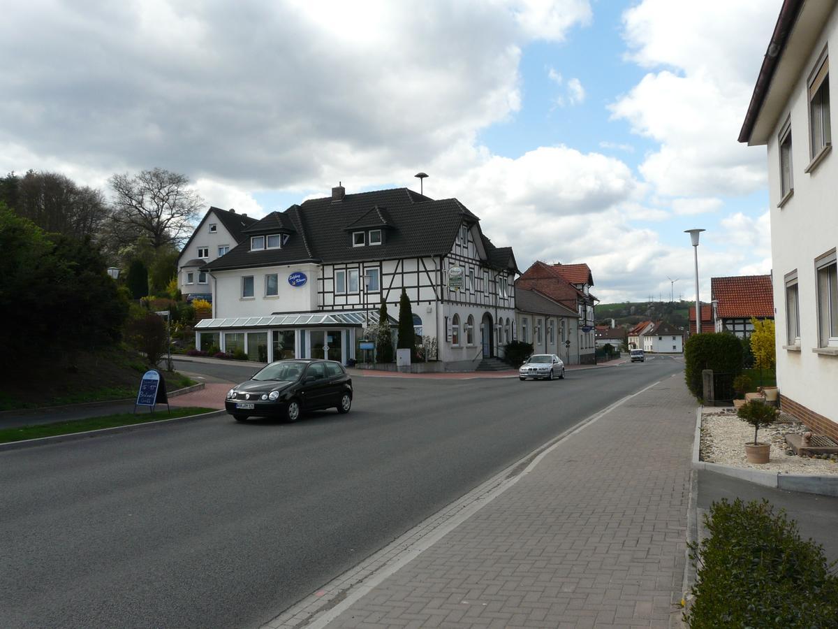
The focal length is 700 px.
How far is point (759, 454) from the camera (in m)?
9.188
